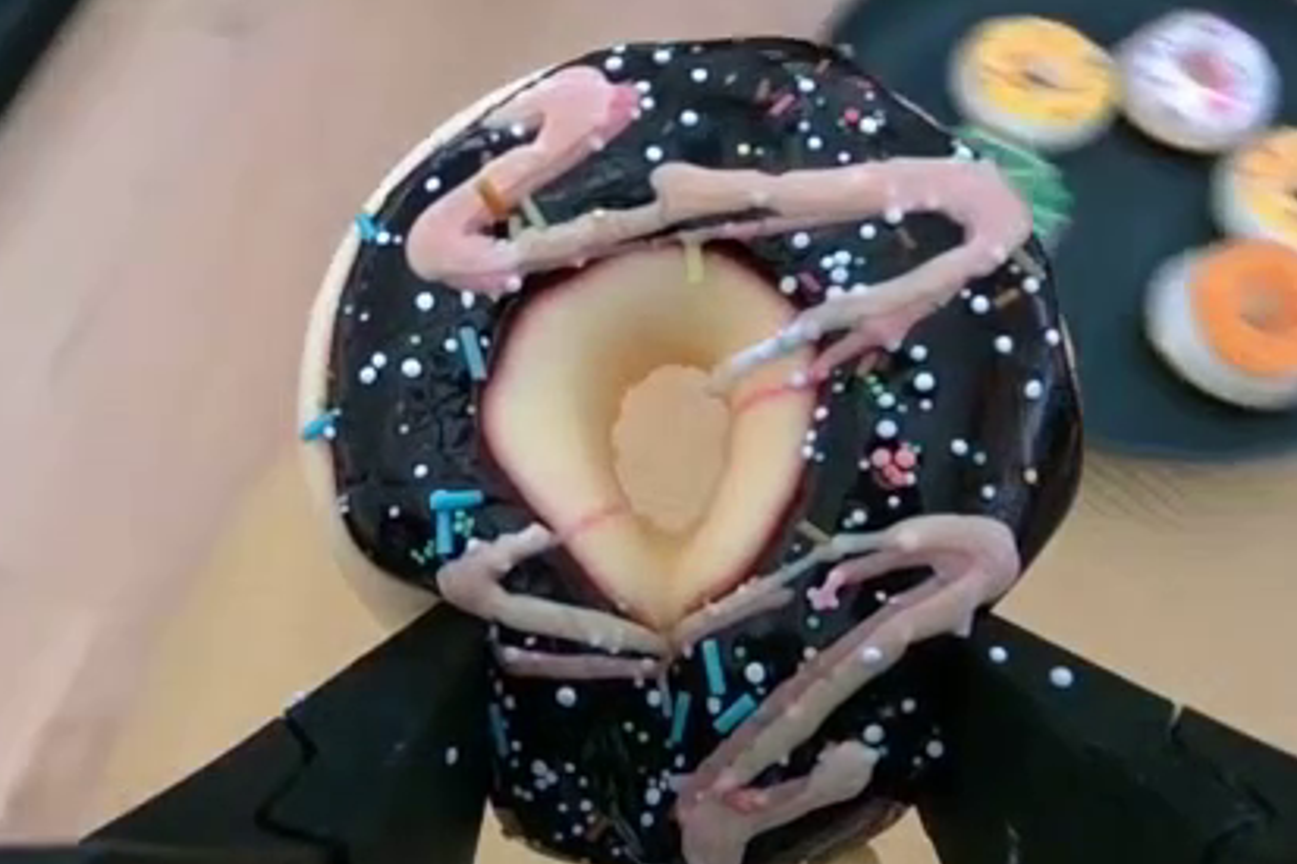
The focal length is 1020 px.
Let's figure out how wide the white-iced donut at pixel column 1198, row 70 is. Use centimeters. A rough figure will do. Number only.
5
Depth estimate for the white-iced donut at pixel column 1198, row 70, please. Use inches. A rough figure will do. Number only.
12
